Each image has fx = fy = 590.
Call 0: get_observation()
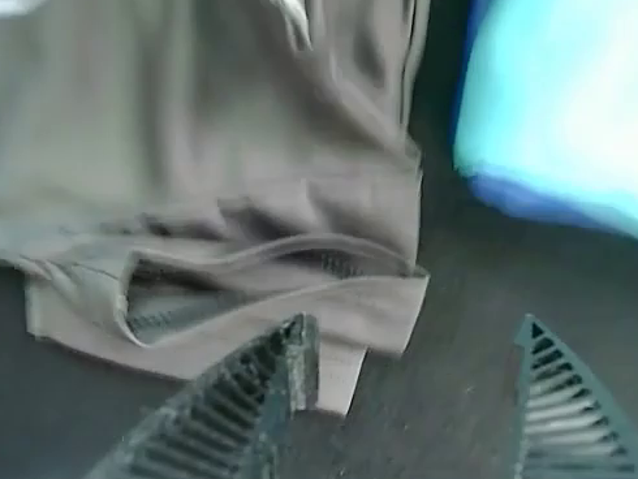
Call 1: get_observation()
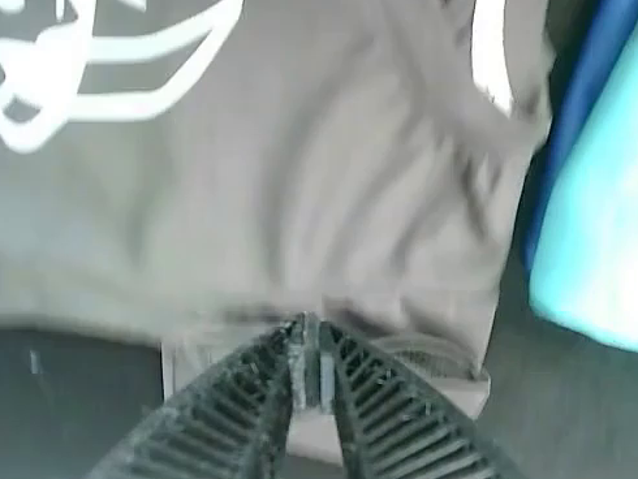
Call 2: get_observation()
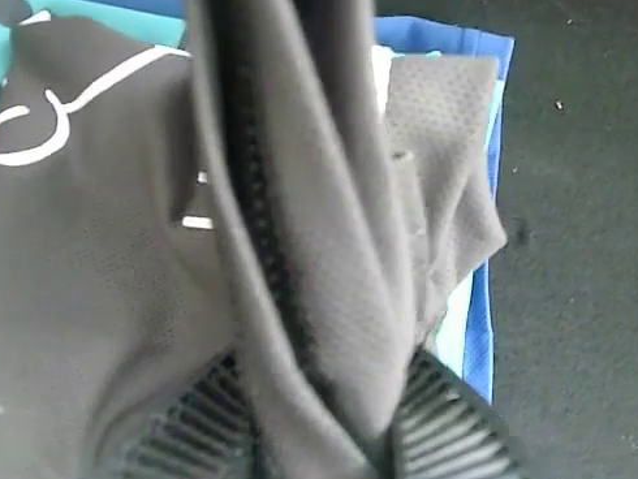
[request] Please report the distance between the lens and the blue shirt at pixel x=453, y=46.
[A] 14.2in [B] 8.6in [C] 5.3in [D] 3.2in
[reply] [B]
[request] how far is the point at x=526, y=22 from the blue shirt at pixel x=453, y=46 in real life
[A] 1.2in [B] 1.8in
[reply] [B]
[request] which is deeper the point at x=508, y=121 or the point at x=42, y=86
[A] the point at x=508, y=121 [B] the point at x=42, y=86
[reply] [A]
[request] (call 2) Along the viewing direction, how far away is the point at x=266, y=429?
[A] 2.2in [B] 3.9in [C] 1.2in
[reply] [B]
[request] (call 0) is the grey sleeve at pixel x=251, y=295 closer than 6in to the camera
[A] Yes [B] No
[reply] [B]
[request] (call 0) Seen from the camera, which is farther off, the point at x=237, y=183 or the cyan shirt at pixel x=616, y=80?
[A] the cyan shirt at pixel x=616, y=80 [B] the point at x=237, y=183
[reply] [B]
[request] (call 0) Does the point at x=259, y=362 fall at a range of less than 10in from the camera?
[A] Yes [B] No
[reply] [A]
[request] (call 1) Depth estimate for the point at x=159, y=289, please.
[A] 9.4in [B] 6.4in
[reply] [A]
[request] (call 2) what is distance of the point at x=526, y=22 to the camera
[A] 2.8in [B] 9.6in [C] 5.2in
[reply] [B]
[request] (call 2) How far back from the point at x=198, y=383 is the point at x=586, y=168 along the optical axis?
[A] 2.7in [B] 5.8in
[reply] [B]
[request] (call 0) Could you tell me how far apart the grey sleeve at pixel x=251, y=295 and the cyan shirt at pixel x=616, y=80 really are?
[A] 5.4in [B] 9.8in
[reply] [A]
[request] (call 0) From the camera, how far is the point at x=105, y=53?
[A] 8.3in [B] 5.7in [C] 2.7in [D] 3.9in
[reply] [A]
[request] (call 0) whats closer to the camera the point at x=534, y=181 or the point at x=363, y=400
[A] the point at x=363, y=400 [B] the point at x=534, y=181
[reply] [B]
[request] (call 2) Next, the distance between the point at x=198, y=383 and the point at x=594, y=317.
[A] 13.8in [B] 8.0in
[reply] [B]
